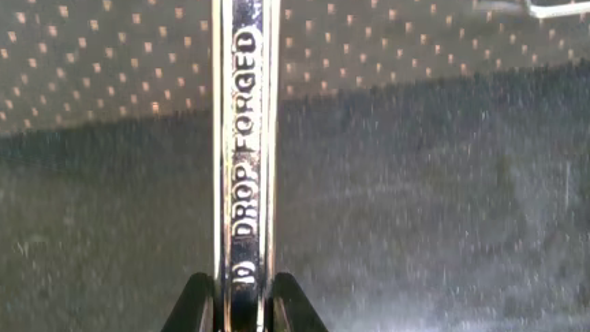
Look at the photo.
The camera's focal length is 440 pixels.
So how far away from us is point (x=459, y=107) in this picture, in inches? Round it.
14 inches
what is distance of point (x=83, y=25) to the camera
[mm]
246 millimetres
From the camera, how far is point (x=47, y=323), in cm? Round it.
29 centimetres
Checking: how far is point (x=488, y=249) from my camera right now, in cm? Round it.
32 centimetres
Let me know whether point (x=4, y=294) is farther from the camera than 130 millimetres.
Yes
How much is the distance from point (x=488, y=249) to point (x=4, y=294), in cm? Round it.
34 centimetres
